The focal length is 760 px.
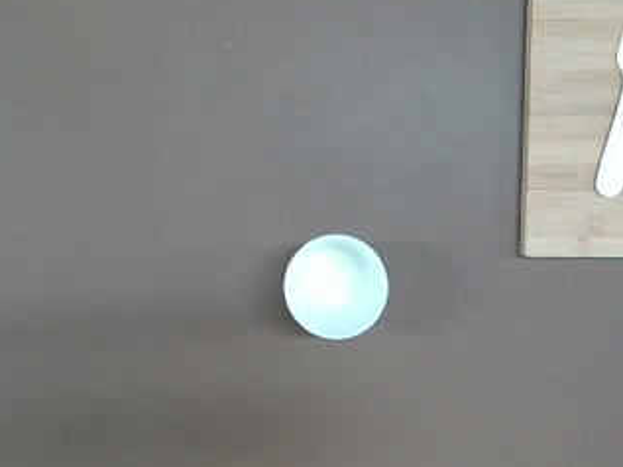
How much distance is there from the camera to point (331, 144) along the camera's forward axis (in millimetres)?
627

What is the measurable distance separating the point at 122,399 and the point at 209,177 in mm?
202

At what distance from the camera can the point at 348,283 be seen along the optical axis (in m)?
0.611

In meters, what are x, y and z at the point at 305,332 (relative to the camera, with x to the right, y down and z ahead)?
(-0.005, 0.084, 0.635)

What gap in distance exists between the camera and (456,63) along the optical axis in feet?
2.036

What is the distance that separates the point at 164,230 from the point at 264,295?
0.322 ft

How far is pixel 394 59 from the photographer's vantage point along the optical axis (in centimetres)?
62.2

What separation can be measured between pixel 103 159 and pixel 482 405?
376 millimetres

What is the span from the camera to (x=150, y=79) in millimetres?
628

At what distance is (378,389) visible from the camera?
635 millimetres

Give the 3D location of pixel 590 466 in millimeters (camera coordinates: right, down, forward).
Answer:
(241, 201, 633)

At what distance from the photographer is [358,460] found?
63.8cm

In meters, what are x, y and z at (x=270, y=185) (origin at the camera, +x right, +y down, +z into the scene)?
(-0.033, -0.038, 0.630)

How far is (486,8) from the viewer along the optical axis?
61.8 centimetres

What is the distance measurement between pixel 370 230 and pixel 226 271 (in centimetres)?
12.3

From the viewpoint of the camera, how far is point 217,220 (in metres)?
0.632

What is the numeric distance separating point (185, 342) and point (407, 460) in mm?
215

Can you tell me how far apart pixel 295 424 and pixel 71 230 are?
0.812ft
